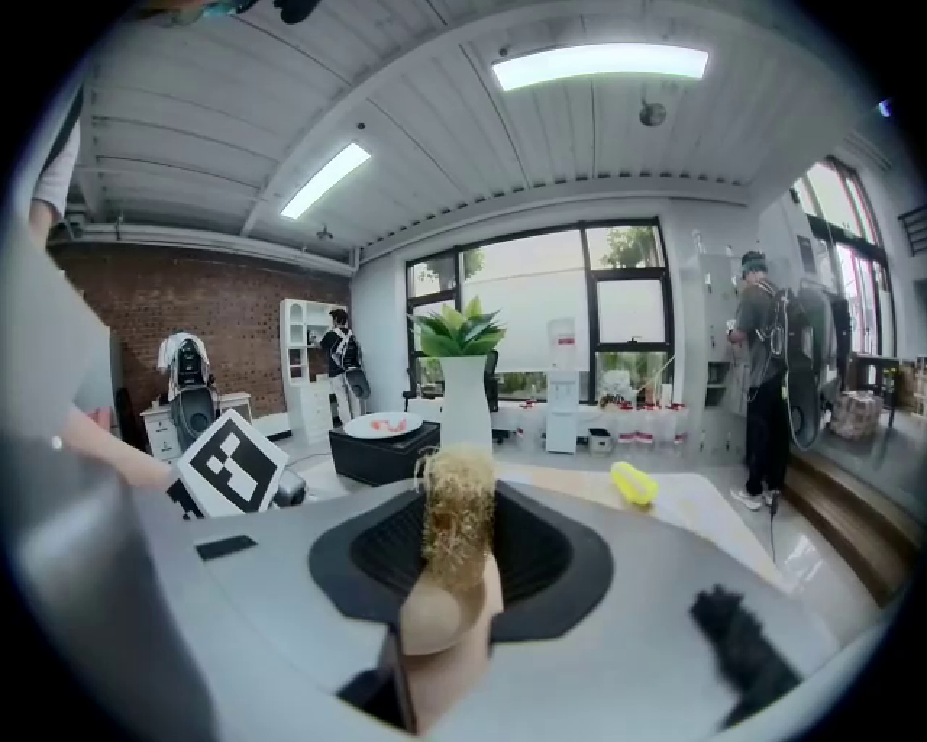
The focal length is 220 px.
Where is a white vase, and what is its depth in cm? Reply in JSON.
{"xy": [465, 410], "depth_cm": 35.1}
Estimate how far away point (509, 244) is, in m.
2.785
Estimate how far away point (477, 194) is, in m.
2.281
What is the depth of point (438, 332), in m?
0.360
